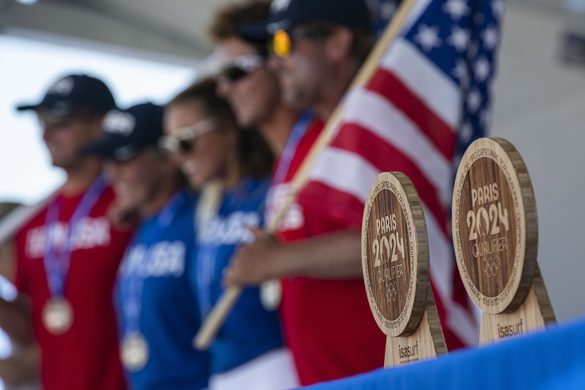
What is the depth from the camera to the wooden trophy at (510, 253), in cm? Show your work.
Edge pixels: (480, 137), (514, 335)
Actual size parallel to the image plane ≈ 21.8 cm
Size in the image = √((514 - 480)² + (335 - 137)²) = 201 px
Focal length ≈ 2630 px
Depth = focal length · actual size / size in the image = 2630 · 21.8 / 201 = 285.2 cm
